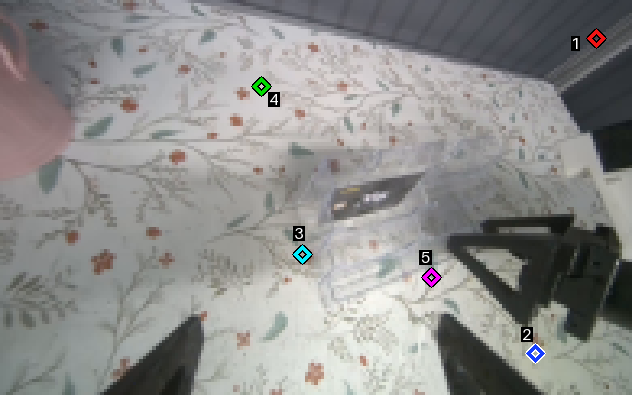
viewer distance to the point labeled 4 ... 307 mm.
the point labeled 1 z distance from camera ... 508 mm.
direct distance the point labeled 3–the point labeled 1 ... 784 mm.
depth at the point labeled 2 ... 279 mm.
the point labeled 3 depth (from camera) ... 245 mm.
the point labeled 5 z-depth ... 276 mm.
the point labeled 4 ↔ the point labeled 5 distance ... 305 mm.
